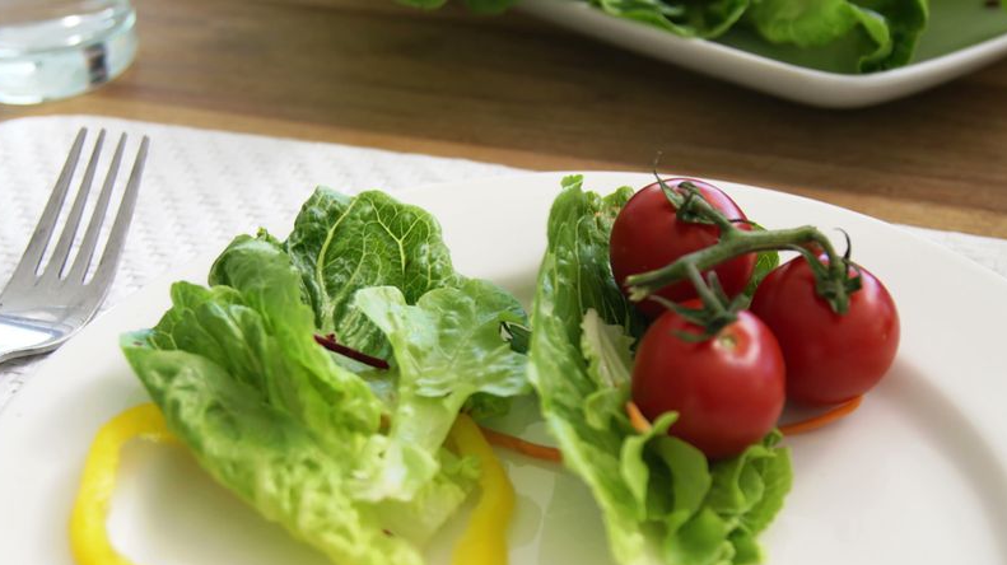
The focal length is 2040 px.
From the camera, the fork tine located at (120, 225) is more distant than the tomato stem located at (747, 242) by 0.10 m.
From the camera, the spot at (541, 134) is more distant than the cherry tomato located at (711, 382) by 0.20 m.
From the camera, the spot at (143, 241) is more distant than the spot at (717, 453) by 0.12 m.
Measured from the camera, the green leafy vegetable located at (619, 462) is 0.40 m away.
The spot at (321, 418) lies at roughly 0.40 m from the camera.
The segment joining the cherry tomato located at (711, 382) and the tomato stem located at (747, 242) has a length of 0.03 m.
The distance separating the green leafy vegetable located at (619, 462) and the fork tine located at (120, 225) is roughly 0.17 m.
